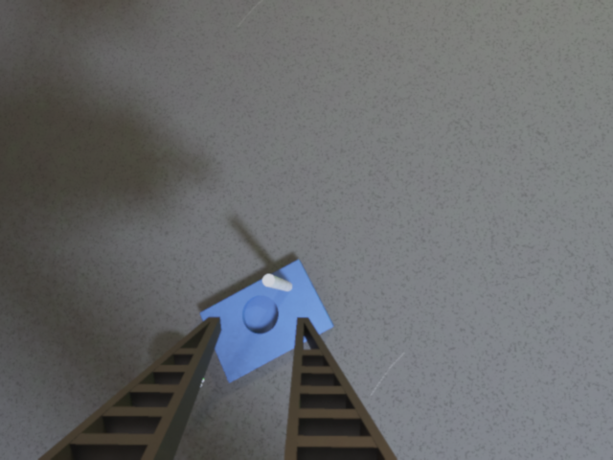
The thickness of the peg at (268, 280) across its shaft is 0.3 inches.
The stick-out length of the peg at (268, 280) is 2.2 inches.
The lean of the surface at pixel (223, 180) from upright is 90°.
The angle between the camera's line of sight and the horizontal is 76°.
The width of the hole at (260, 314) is 1.0 inches.
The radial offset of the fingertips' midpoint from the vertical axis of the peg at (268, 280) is 0.9 inches.
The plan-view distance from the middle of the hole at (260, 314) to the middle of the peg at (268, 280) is 1.1 inches.
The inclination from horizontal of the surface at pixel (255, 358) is 0°.
